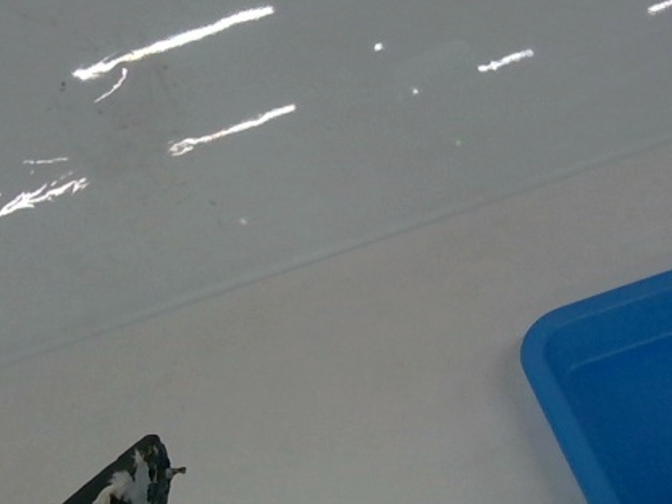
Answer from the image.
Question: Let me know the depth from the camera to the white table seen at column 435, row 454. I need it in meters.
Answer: 0.360 m.

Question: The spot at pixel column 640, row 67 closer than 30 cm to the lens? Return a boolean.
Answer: False

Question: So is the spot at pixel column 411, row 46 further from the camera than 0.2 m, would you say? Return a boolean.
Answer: True

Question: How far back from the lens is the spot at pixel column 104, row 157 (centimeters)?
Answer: 52.0 cm.

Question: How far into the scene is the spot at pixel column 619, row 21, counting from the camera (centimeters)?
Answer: 49.9 cm.

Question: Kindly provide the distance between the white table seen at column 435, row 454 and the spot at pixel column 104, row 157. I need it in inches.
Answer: 13.3 in.

